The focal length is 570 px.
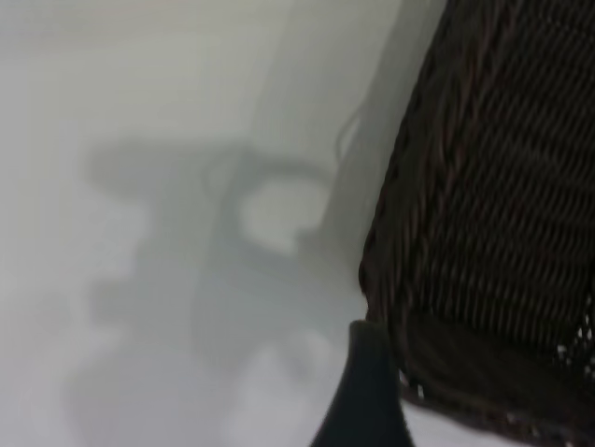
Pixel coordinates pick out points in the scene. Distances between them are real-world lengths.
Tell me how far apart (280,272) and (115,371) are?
110 mm

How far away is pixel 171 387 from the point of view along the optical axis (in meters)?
0.334

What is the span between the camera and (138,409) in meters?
0.332

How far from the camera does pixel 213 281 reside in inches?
13.27

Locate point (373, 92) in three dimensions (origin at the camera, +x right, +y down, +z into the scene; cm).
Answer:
(4.6, -8.0, 34.8)

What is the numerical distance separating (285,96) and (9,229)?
6.76 inches

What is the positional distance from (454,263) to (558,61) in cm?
13.4

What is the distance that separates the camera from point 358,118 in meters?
0.347

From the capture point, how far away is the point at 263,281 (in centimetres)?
34.1

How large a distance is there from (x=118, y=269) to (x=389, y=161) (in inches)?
6.79

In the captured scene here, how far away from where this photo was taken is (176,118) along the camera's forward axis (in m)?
0.332

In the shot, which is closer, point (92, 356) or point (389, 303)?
point (389, 303)

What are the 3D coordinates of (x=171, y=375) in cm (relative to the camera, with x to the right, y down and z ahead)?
(-7.3, 8.9, 33.4)

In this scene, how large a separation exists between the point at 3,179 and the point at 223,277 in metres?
0.132

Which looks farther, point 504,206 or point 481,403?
point 504,206

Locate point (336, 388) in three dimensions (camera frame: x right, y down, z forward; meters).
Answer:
(0.024, 0.101, 0.349)

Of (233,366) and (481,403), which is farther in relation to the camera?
(233,366)

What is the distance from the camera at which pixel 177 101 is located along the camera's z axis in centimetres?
33.2

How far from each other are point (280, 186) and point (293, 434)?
0.150 meters

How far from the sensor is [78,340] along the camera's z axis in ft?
1.071

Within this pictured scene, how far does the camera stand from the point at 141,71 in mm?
329
